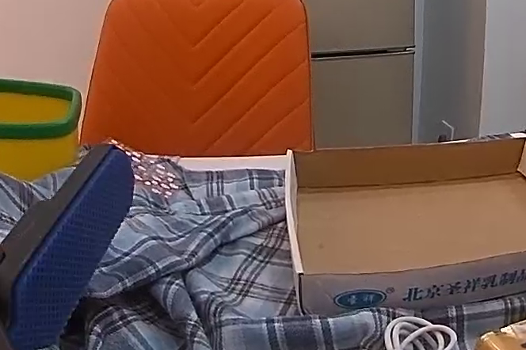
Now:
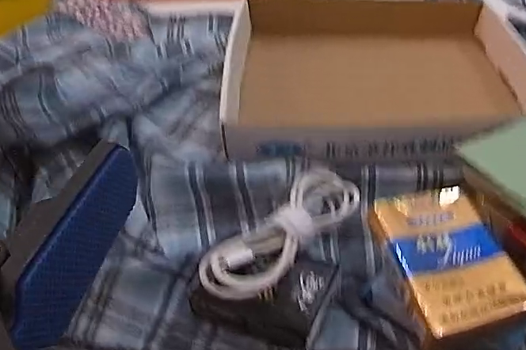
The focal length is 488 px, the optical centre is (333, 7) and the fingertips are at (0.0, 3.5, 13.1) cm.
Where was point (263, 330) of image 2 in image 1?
out of view
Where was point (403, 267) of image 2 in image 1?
out of view
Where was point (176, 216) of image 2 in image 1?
out of view
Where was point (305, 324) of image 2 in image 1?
out of view
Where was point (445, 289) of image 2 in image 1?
out of view
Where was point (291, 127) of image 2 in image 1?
[370, 274]
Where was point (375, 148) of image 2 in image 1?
[457, 287]
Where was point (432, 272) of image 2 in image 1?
out of view
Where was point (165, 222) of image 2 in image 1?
out of view
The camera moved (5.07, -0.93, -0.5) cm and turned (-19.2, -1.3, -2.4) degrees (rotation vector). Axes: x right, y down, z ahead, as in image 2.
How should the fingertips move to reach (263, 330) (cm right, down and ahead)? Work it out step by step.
Same point in image 1: out of view, so can't triangulate
Depth by eye ≈ 18.9 cm
Right of the camera ≈ -3.3 cm
Down from the camera ≈ 15.0 cm
Offset = (right, down, depth) − fingertips = (-3.3, 15.0, 18.9) − (0.0, 3.5, 13.1) = (-3.3, 11.5, 5.8) cm
Between the fingers? no
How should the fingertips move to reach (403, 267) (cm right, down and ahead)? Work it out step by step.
Same point in image 1: out of view, so can't triangulate
Depth by eye ≈ 19.5 cm
Right of the camera ≈ 3.1 cm
Down from the camera ≈ 11.6 cm
Offset = (right, down, depth) − fingertips = (3.1, 11.6, 19.5) − (0.0, 3.5, 13.1) = (3.1, 8.1, 6.4) cm
Between the fingers? no
